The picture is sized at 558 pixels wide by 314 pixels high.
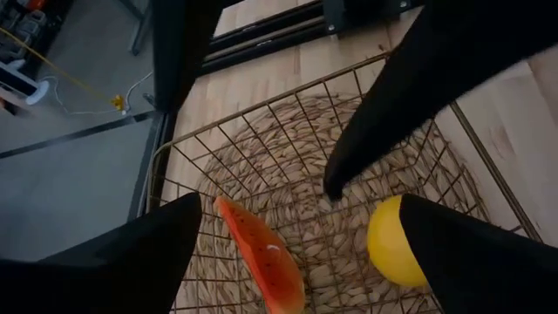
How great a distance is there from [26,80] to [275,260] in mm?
3834

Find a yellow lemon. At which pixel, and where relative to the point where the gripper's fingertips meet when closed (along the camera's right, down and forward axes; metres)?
(391, 246), offset (0.081, 0.052, 0.122)

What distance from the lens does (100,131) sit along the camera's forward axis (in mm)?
2284

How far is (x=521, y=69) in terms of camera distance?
330mm

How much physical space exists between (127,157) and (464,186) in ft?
7.047

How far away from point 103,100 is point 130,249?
9.494 ft

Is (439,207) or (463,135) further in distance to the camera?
(463,135)

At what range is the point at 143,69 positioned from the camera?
242.7 cm

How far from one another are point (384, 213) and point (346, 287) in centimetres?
10.4

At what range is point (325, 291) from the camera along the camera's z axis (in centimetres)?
30.1

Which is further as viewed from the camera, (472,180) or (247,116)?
(247,116)

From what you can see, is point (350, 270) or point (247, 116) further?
point (247, 116)

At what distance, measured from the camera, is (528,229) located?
15.9cm

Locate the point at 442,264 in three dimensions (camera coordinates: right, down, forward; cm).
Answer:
(4.9, 3.2, 8.5)

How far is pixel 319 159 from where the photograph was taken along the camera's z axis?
0.372 metres

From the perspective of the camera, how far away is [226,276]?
35.3 cm

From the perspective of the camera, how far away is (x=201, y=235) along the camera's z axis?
393 millimetres

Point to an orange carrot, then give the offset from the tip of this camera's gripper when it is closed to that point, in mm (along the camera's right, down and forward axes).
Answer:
[262,261], offset (-28, 79, 164)

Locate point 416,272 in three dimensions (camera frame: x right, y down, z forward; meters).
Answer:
(0.108, 0.090, 0.224)
